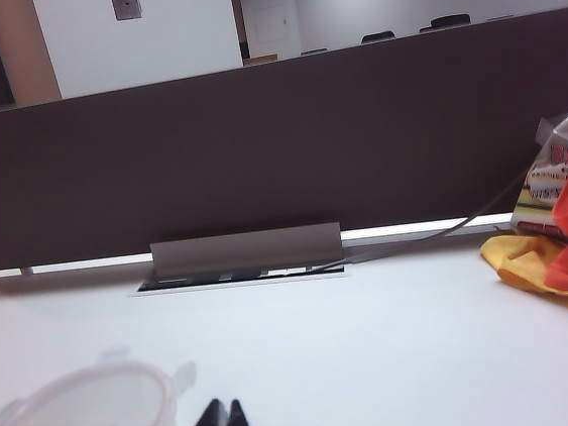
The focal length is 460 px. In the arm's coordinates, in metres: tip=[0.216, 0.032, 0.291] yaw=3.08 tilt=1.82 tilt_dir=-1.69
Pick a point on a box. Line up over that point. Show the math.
Box: pixel (89, 419)
Going straight down, the gripper lands: below the picture
Error right in the picture: about -0.214 m
Error up in the picture: about 0.288 m
Picture right, in the arm's axes = (cos(yaw), sin(yaw)) = (cos(3.08), sin(3.08)) = (-0.998, 0.062)
Picture up, in the arm's axes = (-sin(yaw), cos(yaw)) = (-0.062, -0.998)
Move = error right * picture right + error up * picture up = -0.214 * (-0.998, 0.062) + 0.288 * (-0.062, -0.998) = (0.196, -0.301) m
Target = tip + move = (0.216, 0.032) + (0.196, -0.301) = (0.412, -0.269) m
Length of the move = sqrt(0.196^2 + (-0.301)^2) = 0.359 m
Lined up to begin with (within 0.02 m)? 0.359 >= 0.02, so no
